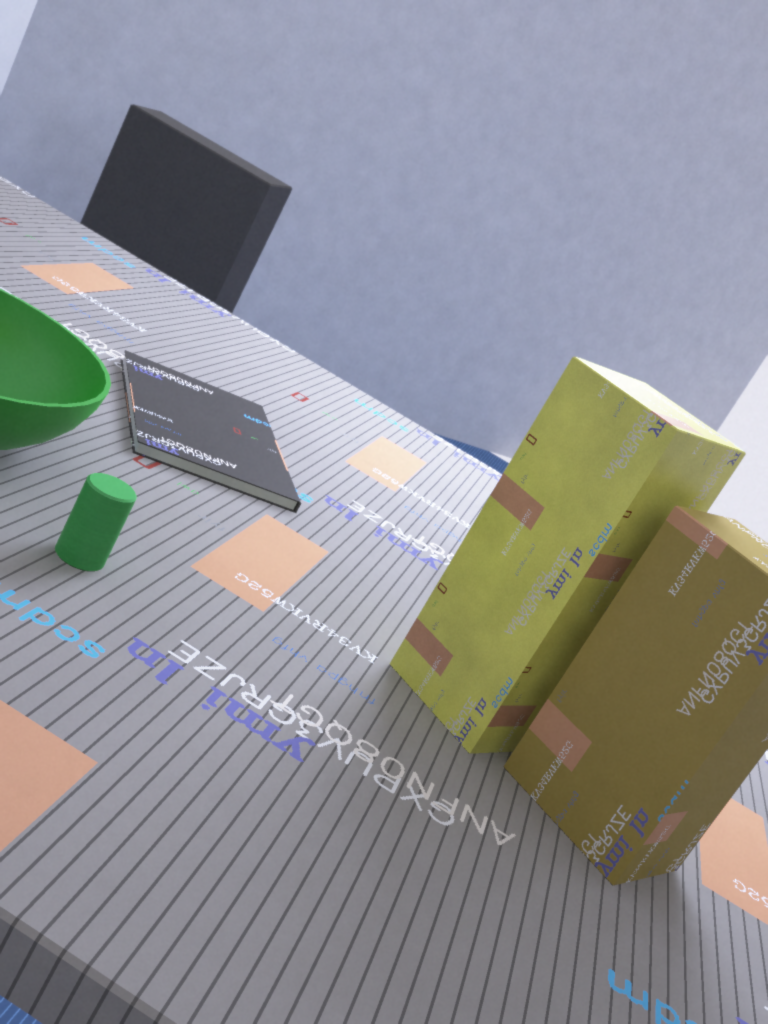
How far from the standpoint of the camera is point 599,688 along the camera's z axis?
58.4 cm

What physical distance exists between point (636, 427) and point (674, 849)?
0.712 ft

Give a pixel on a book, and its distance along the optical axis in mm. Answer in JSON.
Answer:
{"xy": [204, 432], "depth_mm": 818}

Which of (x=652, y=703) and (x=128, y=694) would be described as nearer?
(x=128, y=694)

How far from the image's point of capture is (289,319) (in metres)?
4.422

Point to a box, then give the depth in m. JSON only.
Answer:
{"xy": [659, 703], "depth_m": 0.560}

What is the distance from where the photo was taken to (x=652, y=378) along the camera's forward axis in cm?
551.6

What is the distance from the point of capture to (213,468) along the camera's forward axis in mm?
766

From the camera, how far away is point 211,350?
3.428ft

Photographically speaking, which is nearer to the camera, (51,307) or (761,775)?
(761,775)

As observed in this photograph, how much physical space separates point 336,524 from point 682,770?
33.9 centimetres

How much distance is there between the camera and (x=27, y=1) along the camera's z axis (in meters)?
1.679

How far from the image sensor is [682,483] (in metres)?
0.580

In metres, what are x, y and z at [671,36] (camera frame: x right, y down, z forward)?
(1.130, -1.868, 4.529)

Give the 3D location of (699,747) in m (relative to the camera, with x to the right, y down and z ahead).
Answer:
(0.149, 0.111, 0.544)

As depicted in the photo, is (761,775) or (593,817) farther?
(761,775)

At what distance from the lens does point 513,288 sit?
4839 millimetres

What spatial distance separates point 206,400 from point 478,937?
1.684 ft

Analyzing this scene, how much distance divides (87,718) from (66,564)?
0.405ft
